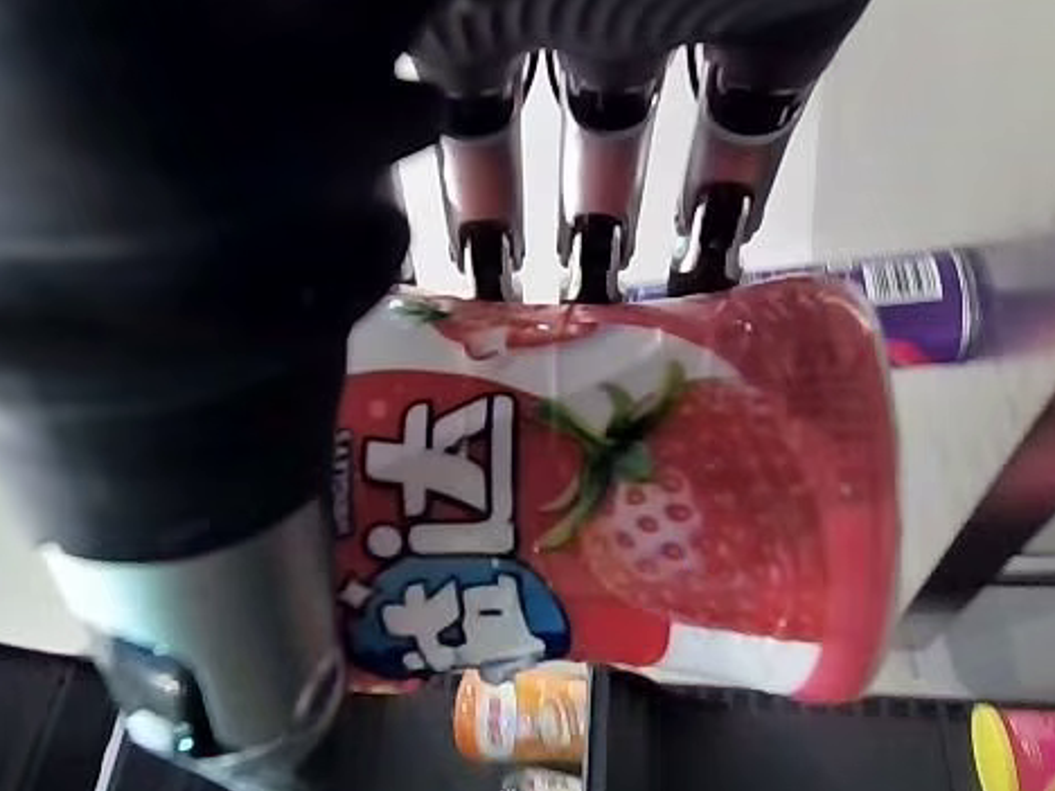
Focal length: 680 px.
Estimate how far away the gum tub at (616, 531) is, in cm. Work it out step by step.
True size: about 5.5 cm
Edge pixels: (616, 305), (616, 665)
Size in the image = 665 - 305 = 360 px
Distance from the camera = focal length * true size / size in the image = 680 * 5.5 / 360 = 10.4 cm
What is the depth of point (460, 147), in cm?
13.6
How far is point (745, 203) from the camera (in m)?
0.139
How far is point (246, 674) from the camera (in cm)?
7.7
